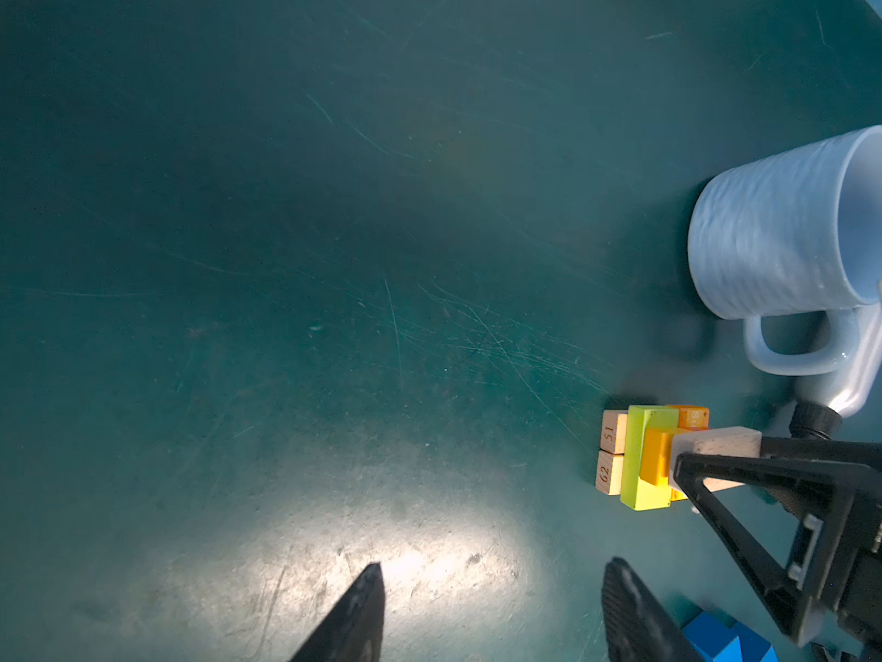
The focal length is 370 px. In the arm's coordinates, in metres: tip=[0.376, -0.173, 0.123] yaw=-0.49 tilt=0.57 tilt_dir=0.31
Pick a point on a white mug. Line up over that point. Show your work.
White mug: pixel (796, 229)
Where the gripper would land: (402, 455)
Error right in the picture ≈ 0.202 m
Error up in the picture ≈ 0.114 m
Picture right, in the arm's axes = (cos(yaw), sin(yaw)) = (cos(-0.49), sin(-0.49)) = (0.882, -0.471)
Picture up, in the arm's axes = (-sin(yaw), cos(yaw)) = (0.471, 0.882)
Move = error right × picture right + error up × picture up = 0.202 × (0.882, -0.471) + 0.114 × (0.471, 0.882) = (0.232, 0.005) m
New position = tip + move = (0.376, -0.173) + (0.232, 0.005) = (0.608, -0.168) m
Length of the move = √(0.232² + 0.005²) = 0.232 m
Lined up before the move (within 0.02 m)? 0.232 ≥ 0.02, so no
